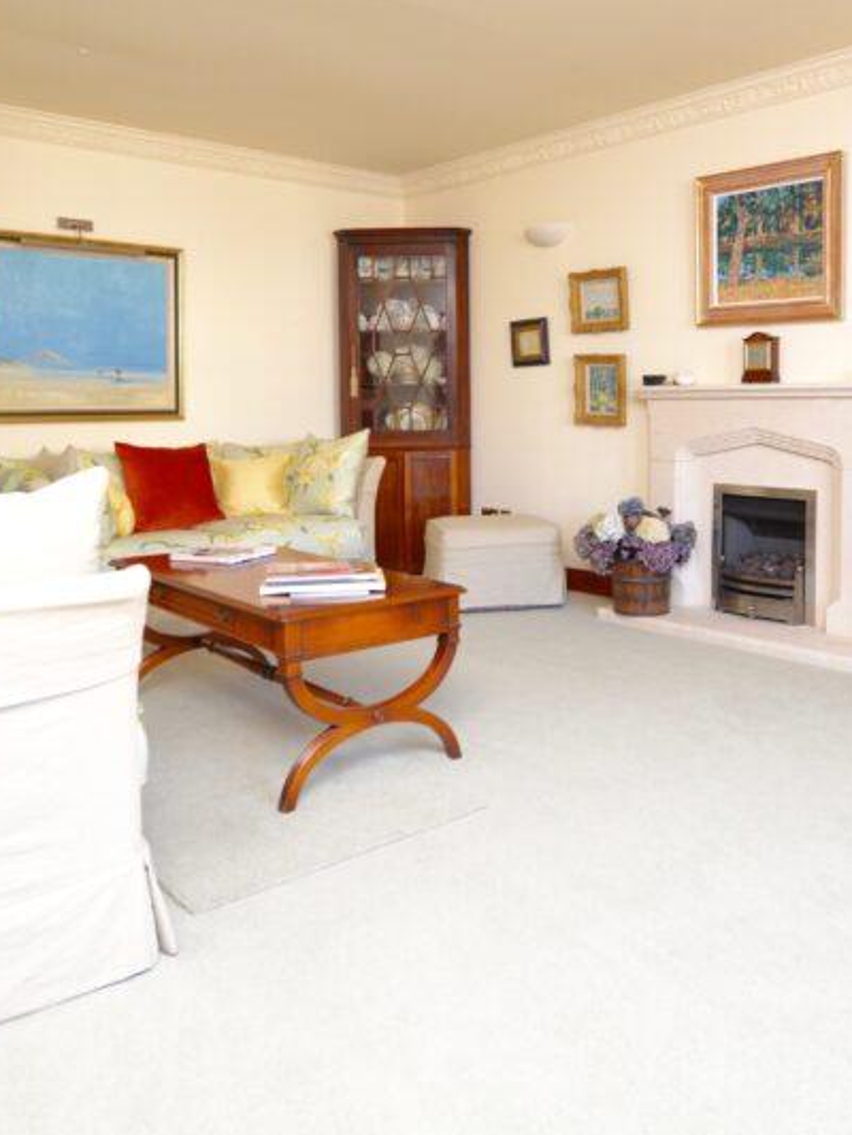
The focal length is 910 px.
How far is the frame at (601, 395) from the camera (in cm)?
480.2
